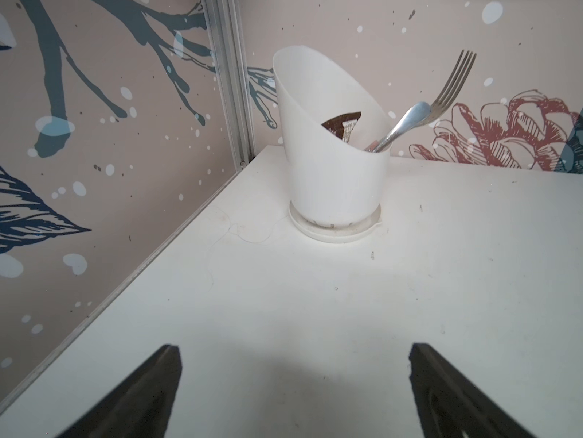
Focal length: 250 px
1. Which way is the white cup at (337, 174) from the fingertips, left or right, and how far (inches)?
right: 1.5
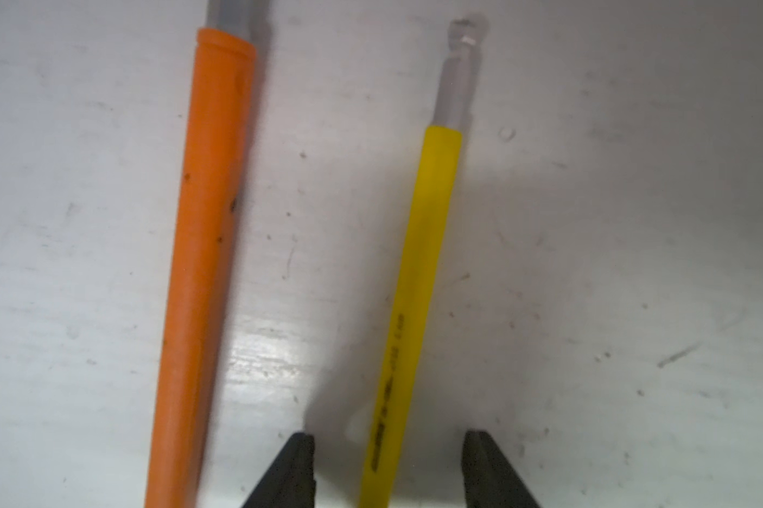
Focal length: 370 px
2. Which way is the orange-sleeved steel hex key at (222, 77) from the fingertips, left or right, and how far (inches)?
left: 1.2
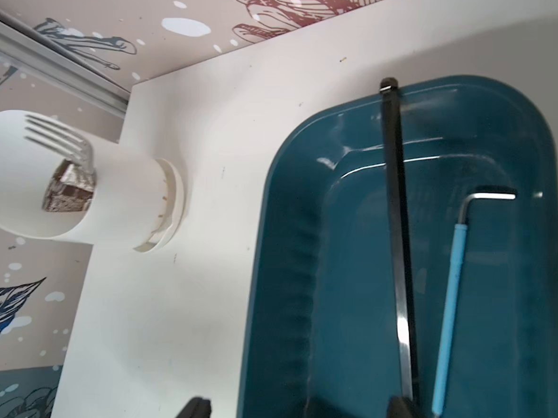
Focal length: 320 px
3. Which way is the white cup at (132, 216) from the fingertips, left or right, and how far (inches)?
left: 6.9
